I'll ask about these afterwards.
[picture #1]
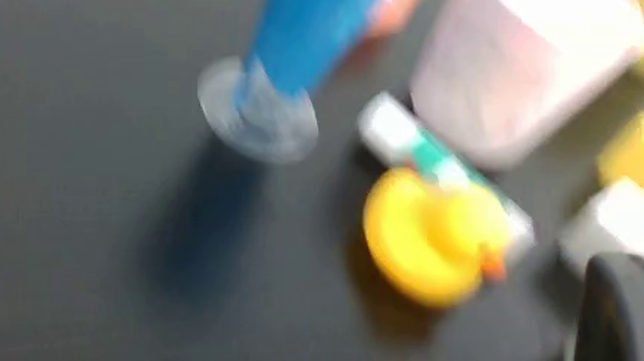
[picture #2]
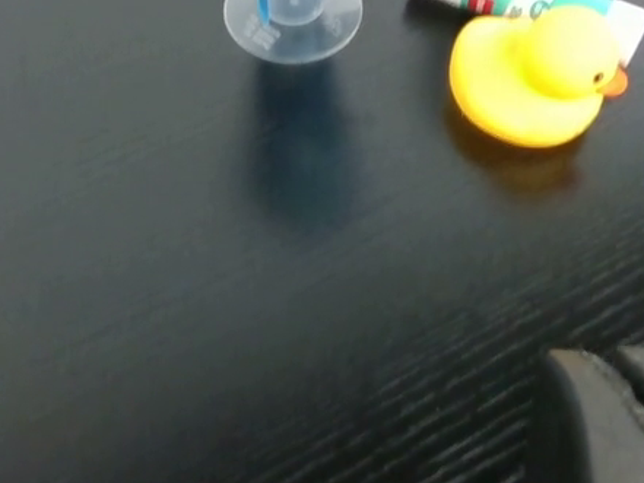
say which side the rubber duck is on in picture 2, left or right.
right
